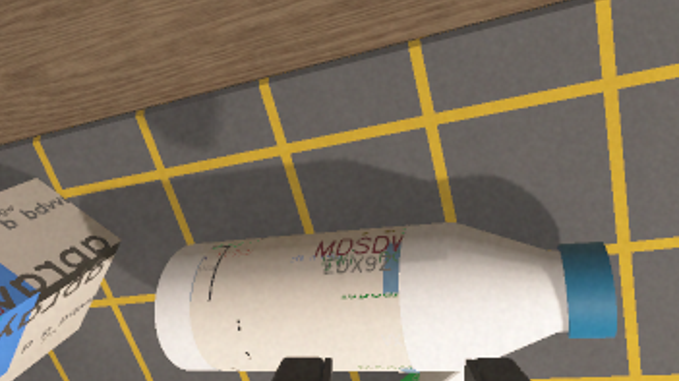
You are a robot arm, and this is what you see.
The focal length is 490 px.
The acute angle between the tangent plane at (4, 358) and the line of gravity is 0°.
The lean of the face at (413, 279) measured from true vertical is 46°.
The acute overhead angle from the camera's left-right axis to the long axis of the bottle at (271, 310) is 13°.
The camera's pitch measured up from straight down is 27°.
